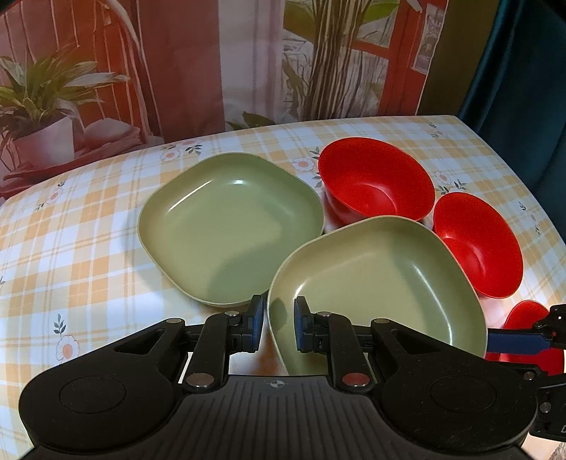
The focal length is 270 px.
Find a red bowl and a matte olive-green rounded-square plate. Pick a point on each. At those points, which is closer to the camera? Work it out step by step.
Red bowl: at (370, 178), depth ≈ 27.6 cm
Matte olive-green rounded-square plate: at (219, 229), depth ≈ 24.5 cm
Comparison: 24.5 < 27.6
Closer to the camera: matte olive-green rounded-square plate
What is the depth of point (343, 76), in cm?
38.1
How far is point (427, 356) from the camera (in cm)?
6.2
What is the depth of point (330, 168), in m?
0.250
